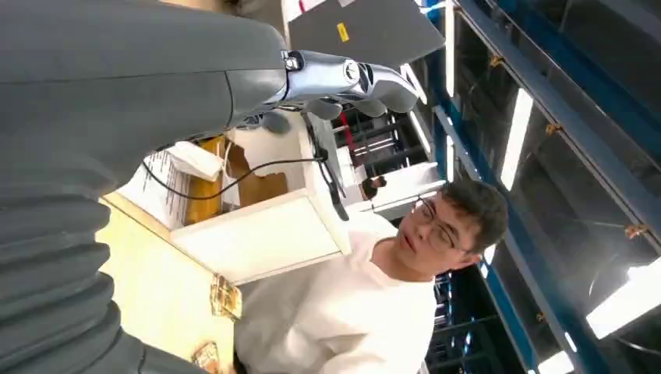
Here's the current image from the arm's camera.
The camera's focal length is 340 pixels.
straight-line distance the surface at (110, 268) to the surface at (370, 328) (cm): 48
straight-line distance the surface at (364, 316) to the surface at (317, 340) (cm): 11
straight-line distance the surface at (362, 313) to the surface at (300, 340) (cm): 14
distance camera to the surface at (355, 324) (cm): 68
